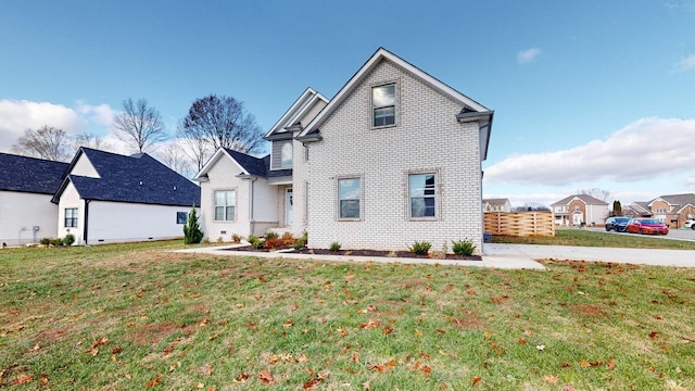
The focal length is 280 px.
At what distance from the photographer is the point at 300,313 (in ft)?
15.0

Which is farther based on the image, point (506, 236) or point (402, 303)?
point (506, 236)

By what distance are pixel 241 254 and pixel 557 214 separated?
263 feet

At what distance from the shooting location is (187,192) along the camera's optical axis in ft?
82.7

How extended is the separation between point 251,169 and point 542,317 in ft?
50.5

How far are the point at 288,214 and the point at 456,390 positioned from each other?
15.8m

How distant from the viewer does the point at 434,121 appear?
10273 millimetres

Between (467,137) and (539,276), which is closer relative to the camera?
(539,276)

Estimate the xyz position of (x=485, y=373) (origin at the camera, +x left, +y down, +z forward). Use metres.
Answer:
(-1.39, 1.78, 2.85)

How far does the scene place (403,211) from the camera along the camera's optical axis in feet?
34.3

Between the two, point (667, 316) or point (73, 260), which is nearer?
point (667, 316)

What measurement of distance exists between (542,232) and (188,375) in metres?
22.1

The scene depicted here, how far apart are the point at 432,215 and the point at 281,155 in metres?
10.5

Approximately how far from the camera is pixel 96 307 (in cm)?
520

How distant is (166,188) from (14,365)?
23.4 m

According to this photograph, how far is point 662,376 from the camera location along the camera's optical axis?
2.78 meters

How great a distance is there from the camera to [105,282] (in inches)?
268

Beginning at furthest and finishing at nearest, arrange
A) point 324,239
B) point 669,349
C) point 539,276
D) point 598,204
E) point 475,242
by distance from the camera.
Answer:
point 598,204 > point 324,239 > point 475,242 > point 539,276 > point 669,349

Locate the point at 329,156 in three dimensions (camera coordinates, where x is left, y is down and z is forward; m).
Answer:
(0.74, -1.59, 11.70)

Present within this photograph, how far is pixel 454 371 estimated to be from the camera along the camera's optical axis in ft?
9.48

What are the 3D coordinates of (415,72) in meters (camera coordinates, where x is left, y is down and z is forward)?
(-2.48, -4.51, 10.41)

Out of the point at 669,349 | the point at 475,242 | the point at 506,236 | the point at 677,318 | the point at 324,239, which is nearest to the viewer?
the point at 669,349

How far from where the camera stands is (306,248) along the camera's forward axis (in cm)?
1188
